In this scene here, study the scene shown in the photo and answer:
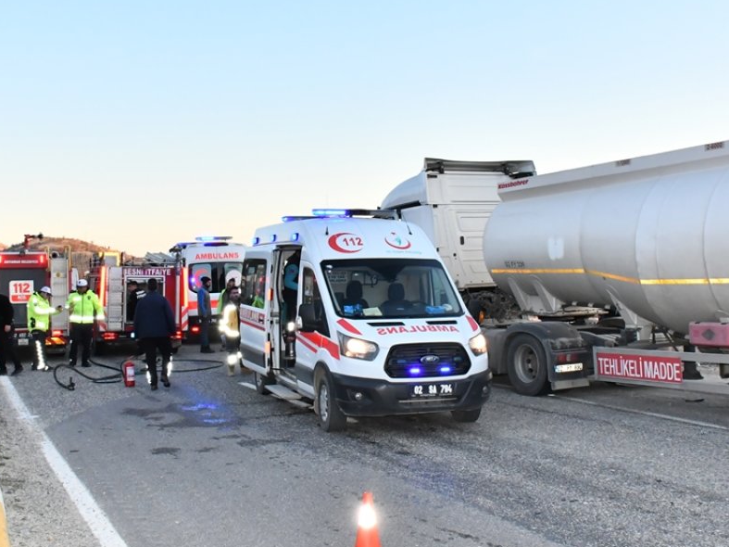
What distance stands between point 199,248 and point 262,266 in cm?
943

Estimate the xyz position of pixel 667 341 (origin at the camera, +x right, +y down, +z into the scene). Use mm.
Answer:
(4243, 953, 11081)

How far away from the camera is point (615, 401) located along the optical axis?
11.0 meters

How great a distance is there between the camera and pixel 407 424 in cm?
953

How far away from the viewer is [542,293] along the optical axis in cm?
1260

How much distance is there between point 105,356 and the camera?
60.4 ft

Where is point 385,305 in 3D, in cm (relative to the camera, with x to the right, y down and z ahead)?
(25, 37, 937)

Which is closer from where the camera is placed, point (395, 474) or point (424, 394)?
point (395, 474)

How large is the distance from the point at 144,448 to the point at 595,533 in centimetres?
488

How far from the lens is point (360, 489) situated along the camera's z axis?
6.74 meters

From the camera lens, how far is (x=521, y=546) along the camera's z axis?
5227 mm

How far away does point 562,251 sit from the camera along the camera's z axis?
38.0 feet

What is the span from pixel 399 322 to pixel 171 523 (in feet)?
12.4

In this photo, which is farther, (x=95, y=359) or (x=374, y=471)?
(x=95, y=359)

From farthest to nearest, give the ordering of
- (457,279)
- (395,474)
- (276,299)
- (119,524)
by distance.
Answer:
1. (457,279)
2. (276,299)
3. (395,474)
4. (119,524)

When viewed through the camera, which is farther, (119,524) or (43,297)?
(43,297)

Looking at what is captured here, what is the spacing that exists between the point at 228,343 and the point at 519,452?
799 cm

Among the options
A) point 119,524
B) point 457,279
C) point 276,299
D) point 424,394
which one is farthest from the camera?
point 457,279

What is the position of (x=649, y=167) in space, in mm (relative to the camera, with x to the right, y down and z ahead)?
(3687, -1370, 10222)

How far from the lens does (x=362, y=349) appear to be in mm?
8570

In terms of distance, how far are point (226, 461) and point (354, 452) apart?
1274 mm

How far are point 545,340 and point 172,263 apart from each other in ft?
40.8

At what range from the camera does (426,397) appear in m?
8.57
